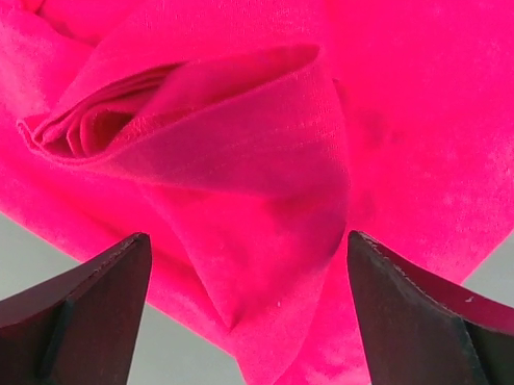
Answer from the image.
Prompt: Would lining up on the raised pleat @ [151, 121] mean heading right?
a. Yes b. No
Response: b

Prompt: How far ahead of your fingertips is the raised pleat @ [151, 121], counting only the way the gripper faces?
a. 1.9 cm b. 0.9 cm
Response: a

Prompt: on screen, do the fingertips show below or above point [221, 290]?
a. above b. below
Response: a

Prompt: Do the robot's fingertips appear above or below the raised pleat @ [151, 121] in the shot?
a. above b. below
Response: b

